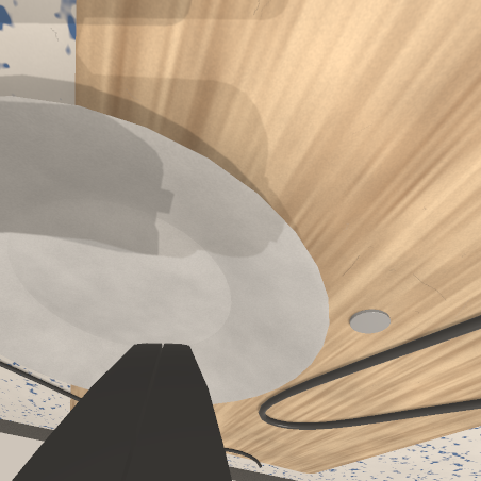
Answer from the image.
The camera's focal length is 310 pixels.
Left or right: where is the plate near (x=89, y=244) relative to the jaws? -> Left, that's it.
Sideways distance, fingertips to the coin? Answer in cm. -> My estimate is 9.1 cm right.
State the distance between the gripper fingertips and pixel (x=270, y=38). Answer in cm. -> Around 9.2 cm, I'd say.
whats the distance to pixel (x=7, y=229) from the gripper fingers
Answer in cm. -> 9.8 cm in a straight line.
